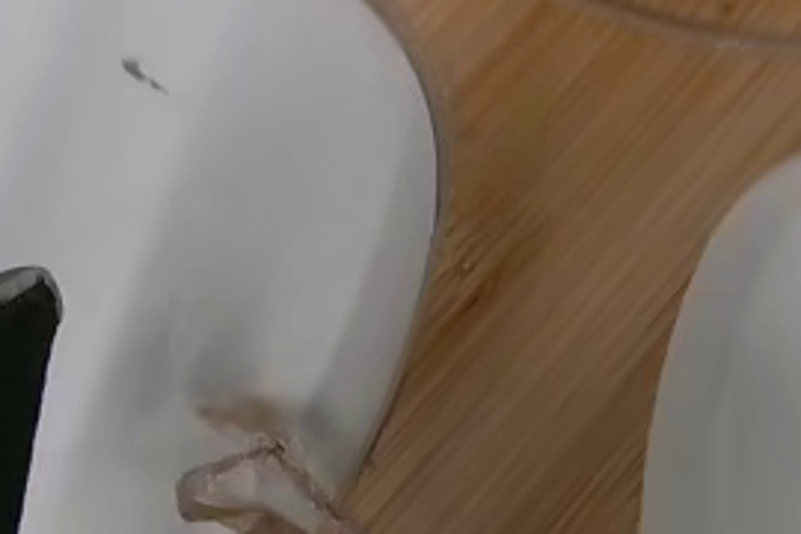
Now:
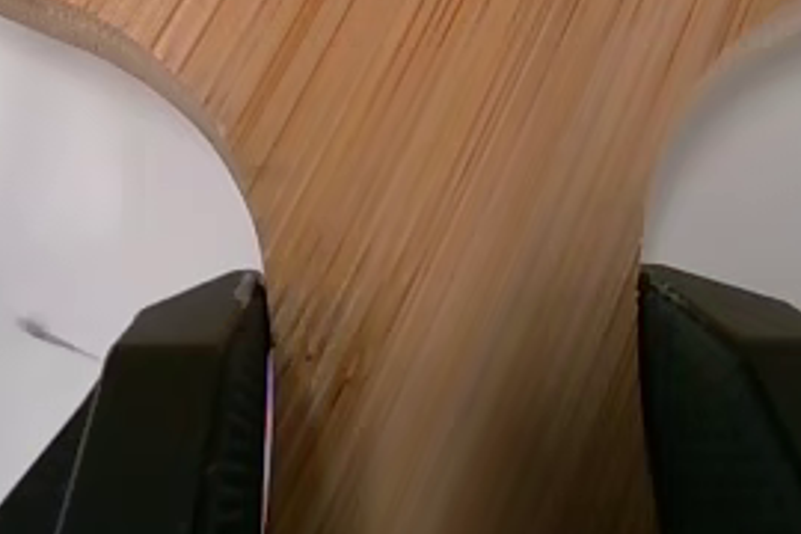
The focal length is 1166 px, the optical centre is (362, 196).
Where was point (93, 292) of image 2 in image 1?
[159, 54]
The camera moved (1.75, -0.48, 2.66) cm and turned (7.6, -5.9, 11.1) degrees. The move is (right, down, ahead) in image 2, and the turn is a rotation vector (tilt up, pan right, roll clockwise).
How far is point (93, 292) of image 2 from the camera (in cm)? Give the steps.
Match in image 1: (159, 54)
Lens distortion: small
Without the rotation = (159, 54) rotated by (-7.6, 5.9, -11.1) degrees = (273, 239)
Shift in x = 273 - 93 = 180 px
Pixels from centre = 273 - 362 = -89 px
Depth = (focal length * move right - pixels from centre * move ahead) / shift = (1166 * 1.75 - (-89) * 2.66) / 180 = (2040.5 - (-236.74)) / 180 = 2277.24 / 180 = 12.7 cm
